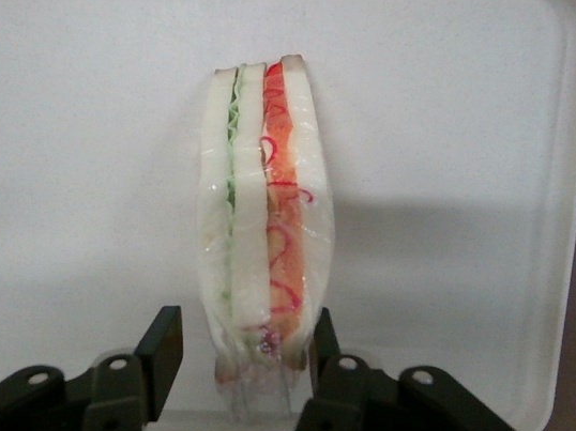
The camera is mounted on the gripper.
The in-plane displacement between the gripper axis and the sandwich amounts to 7 mm right and 45 mm up.
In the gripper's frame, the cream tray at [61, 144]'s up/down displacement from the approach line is 67 mm up.
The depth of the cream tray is 223 mm.
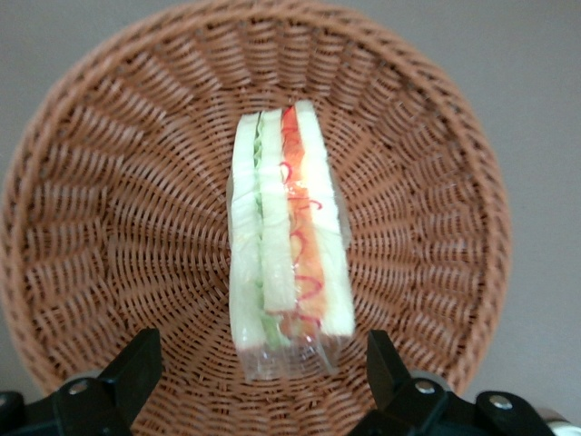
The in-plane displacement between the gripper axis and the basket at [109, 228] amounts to 110 mm left and 36 mm up.
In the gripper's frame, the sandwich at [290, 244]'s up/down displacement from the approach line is 44 mm up.
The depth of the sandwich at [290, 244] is 152 mm.
